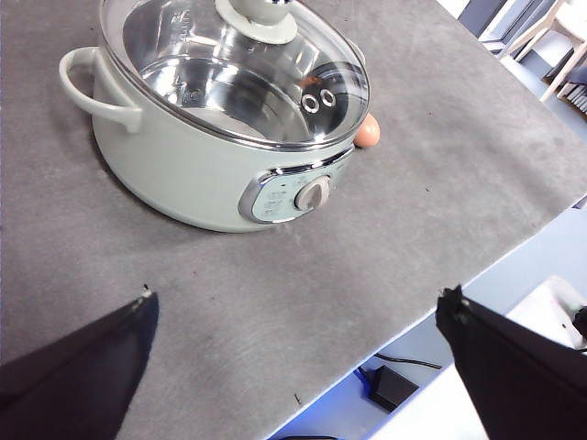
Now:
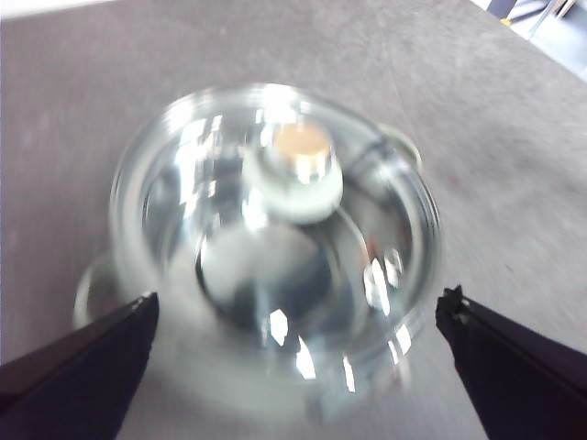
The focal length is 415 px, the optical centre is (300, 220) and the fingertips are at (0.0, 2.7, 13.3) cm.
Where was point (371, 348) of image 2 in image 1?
[299, 142]
